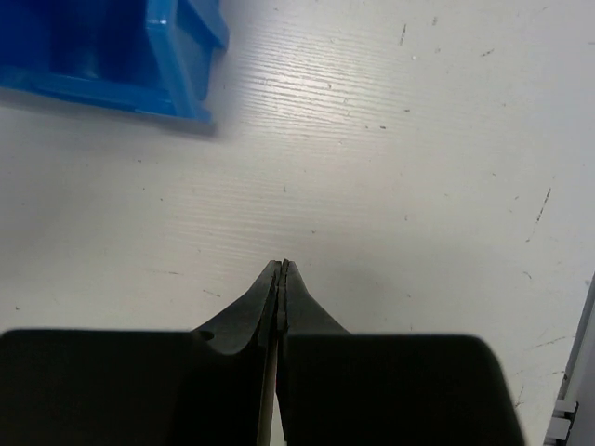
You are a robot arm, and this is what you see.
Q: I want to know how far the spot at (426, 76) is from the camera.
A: Looks like 274 millimeters.
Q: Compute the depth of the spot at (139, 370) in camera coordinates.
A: The depth is 32 millimeters.
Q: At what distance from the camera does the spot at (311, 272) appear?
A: It's 305 millimeters away.
